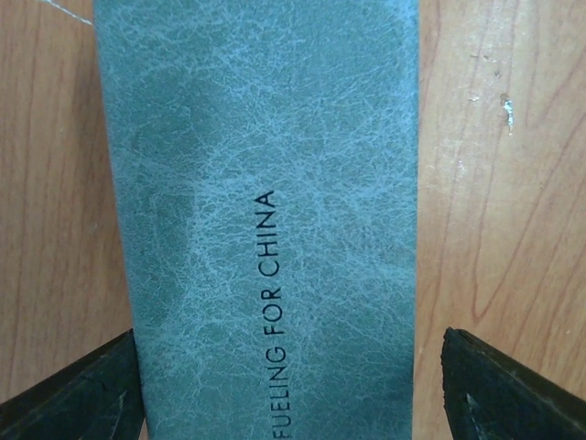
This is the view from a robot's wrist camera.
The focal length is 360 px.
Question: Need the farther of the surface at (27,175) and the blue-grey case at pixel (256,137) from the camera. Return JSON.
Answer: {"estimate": "surface at (27,175)"}

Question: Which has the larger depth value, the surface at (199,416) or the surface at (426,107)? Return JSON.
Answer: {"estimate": "surface at (426,107)"}

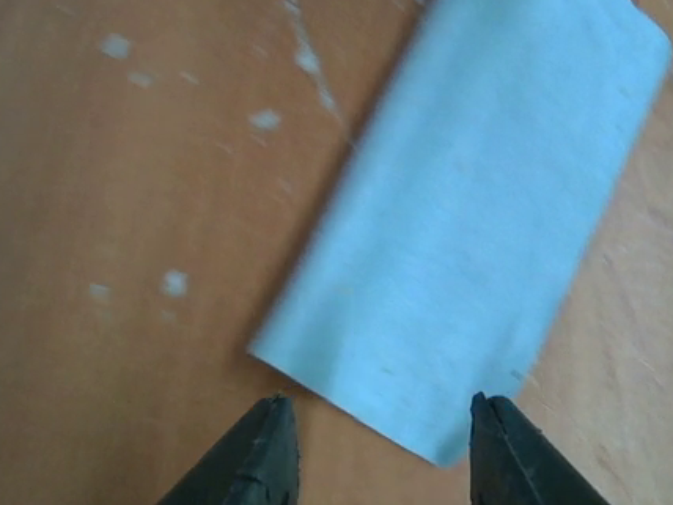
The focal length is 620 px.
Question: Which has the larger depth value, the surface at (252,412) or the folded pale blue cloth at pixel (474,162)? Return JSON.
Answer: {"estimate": "folded pale blue cloth at pixel (474,162)"}

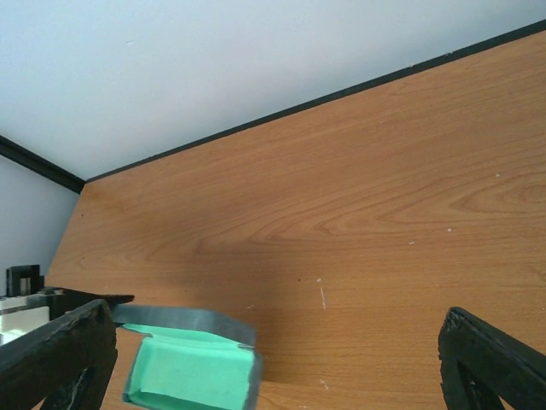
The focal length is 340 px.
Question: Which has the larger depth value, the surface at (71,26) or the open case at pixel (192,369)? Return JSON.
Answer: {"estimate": "surface at (71,26)"}

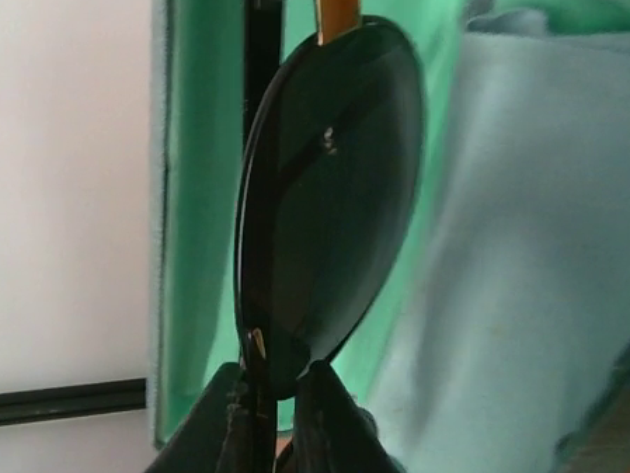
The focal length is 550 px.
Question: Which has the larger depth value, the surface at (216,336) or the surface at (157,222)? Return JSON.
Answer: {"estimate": "surface at (216,336)"}

